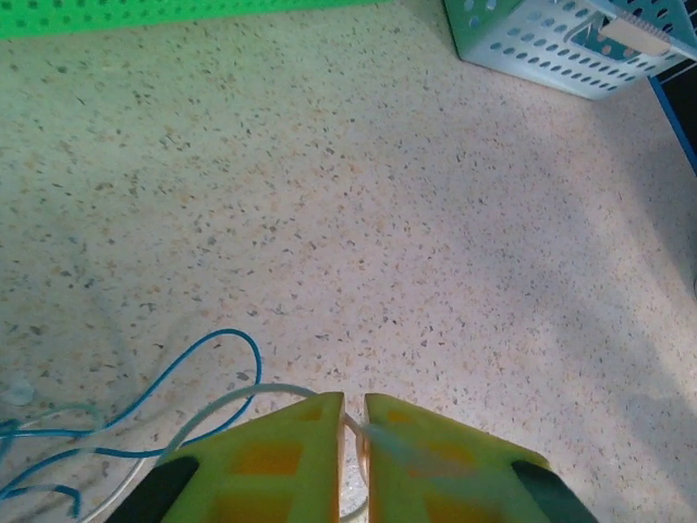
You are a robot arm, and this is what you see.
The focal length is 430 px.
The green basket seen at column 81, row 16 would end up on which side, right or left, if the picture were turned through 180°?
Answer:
right
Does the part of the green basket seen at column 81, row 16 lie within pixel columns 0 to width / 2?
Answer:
yes
